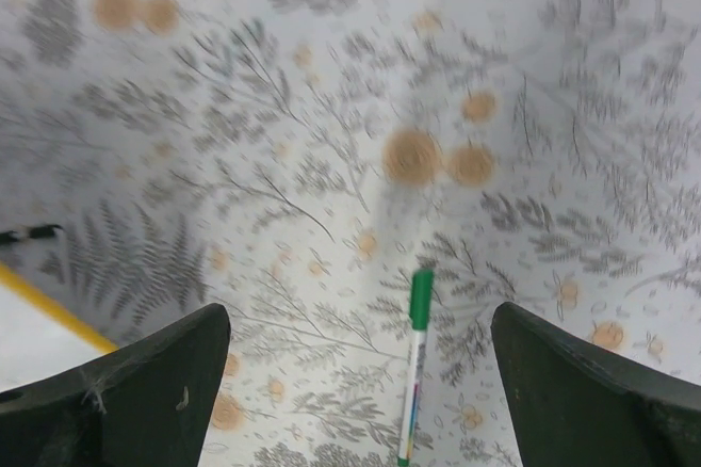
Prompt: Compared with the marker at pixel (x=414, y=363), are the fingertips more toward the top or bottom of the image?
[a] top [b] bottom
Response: a

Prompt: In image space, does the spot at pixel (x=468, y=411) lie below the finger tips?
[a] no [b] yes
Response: b

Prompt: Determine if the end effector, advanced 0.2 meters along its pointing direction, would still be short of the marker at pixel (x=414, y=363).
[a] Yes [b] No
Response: b

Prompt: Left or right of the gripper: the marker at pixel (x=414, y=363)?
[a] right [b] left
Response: a

